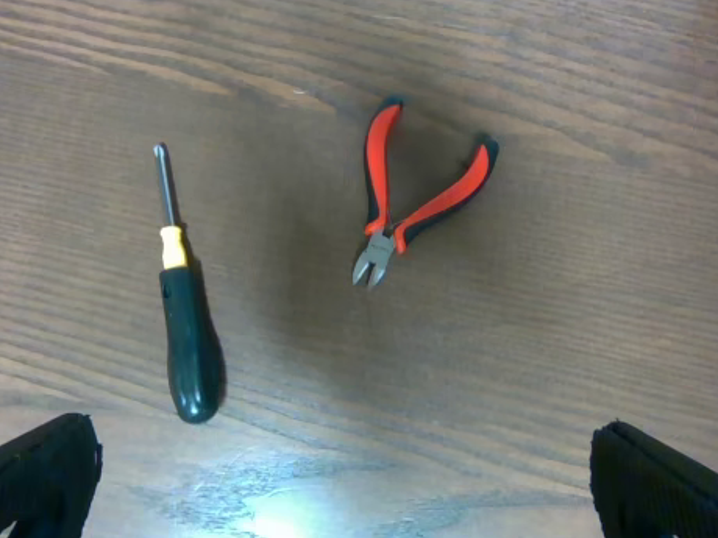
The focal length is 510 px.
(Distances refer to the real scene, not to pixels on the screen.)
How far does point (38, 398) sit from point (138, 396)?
5.1 centimetres

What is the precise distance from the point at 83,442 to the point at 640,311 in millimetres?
272

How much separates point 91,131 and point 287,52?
0.403 ft

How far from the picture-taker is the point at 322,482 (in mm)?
250

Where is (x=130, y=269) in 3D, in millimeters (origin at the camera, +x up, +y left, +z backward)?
(0, 123, -269)

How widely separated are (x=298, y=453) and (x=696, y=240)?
24.4 centimetres

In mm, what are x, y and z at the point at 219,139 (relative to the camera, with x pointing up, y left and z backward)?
(74, 80, -286)

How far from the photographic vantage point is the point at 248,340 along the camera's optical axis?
0.263m

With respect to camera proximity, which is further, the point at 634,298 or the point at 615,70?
the point at 615,70

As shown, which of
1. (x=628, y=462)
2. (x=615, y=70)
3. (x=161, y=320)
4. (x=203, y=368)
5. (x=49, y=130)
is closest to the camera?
(x=628, y=462)

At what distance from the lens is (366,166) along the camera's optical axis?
278 mm

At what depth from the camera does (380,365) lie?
26.3 cm

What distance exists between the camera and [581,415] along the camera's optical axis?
0.857 ft

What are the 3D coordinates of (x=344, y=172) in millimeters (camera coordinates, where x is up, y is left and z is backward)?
(54, 9, -285)

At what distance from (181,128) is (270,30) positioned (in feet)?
0.266

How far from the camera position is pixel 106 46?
297 millimetres

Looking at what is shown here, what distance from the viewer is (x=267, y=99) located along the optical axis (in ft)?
0.960

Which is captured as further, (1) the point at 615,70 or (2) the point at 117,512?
(1) the point at 615,70

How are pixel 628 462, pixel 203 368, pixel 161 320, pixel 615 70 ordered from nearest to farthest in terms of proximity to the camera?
pixel 628 462 < pixel 203 368 < pixel 161 320 < pixel 615 70

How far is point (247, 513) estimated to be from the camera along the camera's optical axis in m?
0.246

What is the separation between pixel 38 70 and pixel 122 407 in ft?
0.667

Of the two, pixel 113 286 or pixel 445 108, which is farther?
pixel 445 108

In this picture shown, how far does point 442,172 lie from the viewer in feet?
0.940
